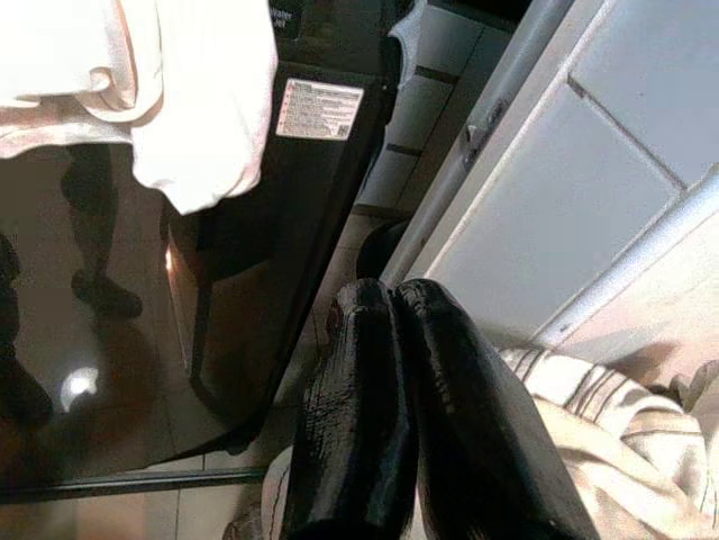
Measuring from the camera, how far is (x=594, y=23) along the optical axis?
27.0 centimetres

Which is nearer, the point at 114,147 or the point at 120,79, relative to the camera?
the point at 120,79

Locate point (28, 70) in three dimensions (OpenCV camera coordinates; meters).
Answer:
(-0.154, -0.090, 0.213)

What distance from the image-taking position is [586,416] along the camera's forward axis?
9.35 inches

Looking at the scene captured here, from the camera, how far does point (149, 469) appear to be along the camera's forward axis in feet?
2.453

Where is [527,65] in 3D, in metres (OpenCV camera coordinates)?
(0.115, -0.134, 0.308)

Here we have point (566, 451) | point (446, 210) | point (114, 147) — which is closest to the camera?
point (566, 451)

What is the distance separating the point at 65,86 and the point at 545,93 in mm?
283

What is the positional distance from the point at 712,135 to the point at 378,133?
0.205 m

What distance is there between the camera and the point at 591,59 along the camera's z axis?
280 millimetres

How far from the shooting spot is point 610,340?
0.893 feet

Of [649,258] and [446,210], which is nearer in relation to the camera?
[649,258]

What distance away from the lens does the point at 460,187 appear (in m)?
0.380

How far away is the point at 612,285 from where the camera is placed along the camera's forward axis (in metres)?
0.270

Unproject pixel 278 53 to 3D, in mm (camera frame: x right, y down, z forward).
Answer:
(-50, -132, 285)

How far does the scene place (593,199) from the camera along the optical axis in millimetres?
281

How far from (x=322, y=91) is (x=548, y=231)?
18.2 cm

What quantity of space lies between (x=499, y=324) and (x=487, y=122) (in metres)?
0.156

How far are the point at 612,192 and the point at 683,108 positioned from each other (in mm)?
55

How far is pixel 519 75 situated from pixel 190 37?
0.215m

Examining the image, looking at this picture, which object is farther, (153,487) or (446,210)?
(153,487)

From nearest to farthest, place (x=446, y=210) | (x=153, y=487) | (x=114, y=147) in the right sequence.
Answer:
(x=114, y=147) < (x=446, y=210) < (x=153, y=487)

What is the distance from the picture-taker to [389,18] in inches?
11.59
